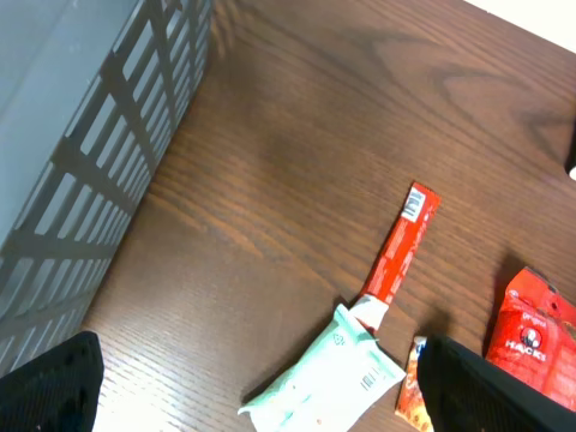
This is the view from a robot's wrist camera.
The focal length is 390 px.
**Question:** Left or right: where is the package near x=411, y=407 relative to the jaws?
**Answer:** Right.

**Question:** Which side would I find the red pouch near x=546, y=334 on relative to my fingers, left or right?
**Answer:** Right.

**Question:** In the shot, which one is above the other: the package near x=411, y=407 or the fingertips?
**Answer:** The fingertips.

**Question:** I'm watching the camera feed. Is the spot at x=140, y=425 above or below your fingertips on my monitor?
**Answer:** Below.

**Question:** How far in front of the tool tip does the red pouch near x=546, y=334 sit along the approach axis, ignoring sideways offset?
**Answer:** 0.188 m.

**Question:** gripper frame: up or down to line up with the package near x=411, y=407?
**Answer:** Down.

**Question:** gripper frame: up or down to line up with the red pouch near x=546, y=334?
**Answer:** Down.

